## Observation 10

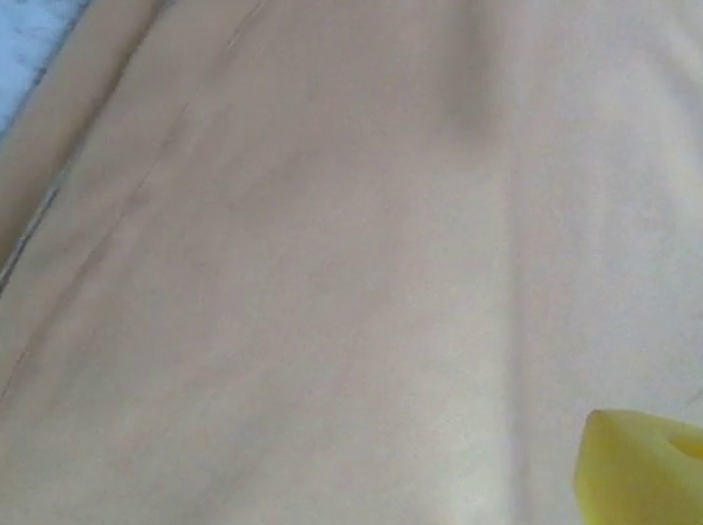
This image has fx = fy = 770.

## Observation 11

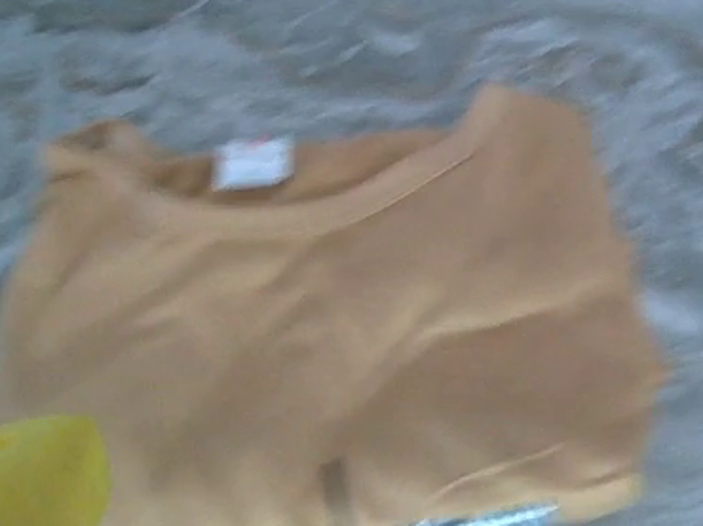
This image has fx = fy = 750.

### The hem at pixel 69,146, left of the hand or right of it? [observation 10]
left

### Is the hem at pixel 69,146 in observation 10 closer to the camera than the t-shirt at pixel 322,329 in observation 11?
yes

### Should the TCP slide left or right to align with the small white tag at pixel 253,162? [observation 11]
left

